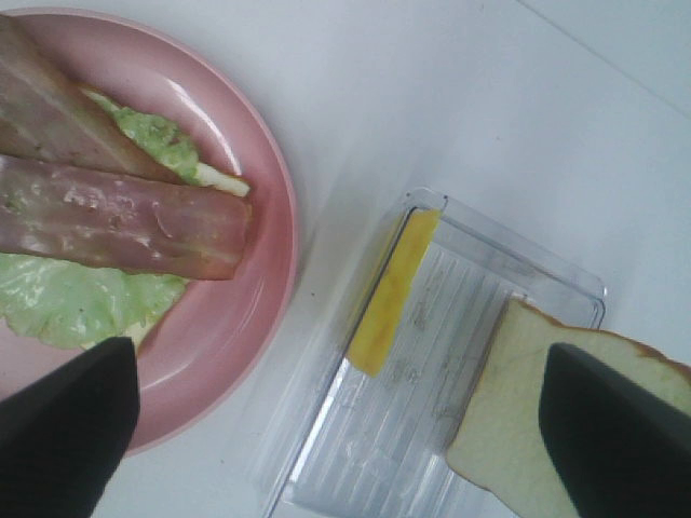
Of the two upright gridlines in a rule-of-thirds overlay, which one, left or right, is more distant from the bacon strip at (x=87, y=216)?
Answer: right
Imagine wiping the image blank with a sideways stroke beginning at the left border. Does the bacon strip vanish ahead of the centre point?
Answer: yes
